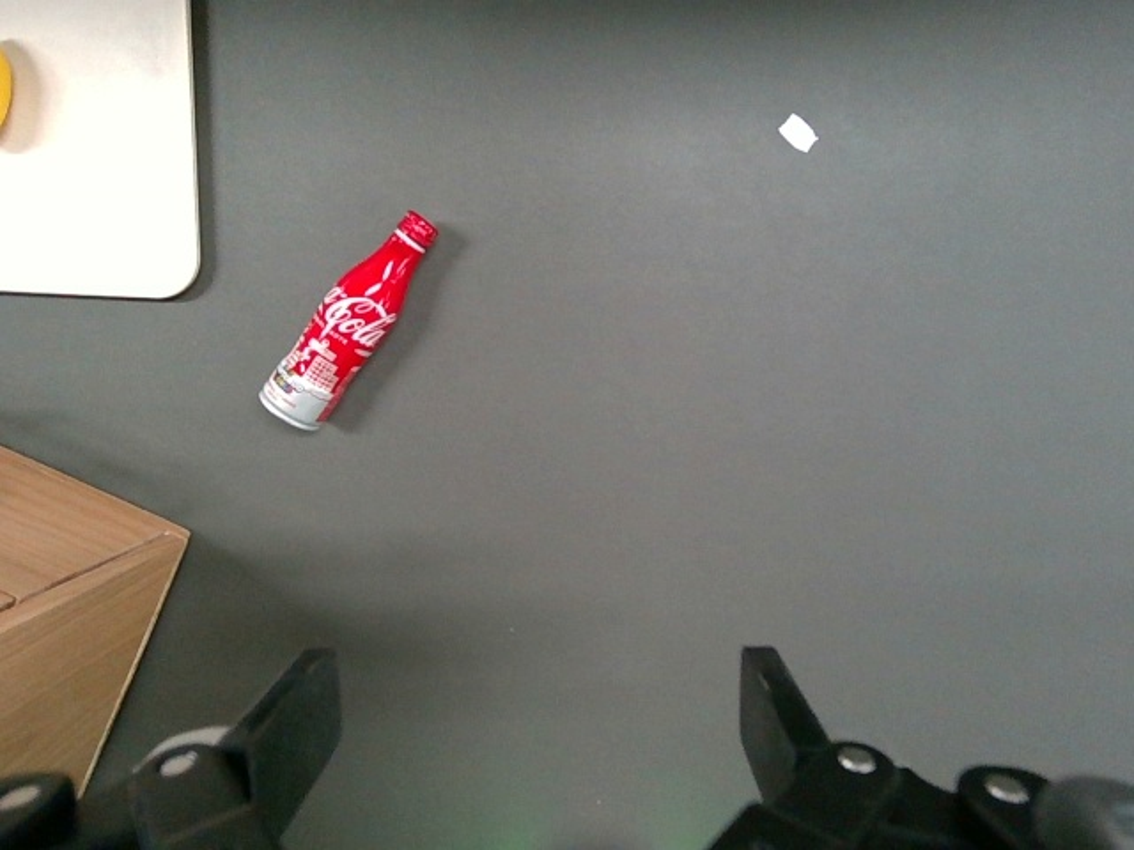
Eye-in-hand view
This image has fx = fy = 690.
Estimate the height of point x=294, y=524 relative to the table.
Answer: ~0.0 cm.
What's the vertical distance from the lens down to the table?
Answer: ~56.7 cm.
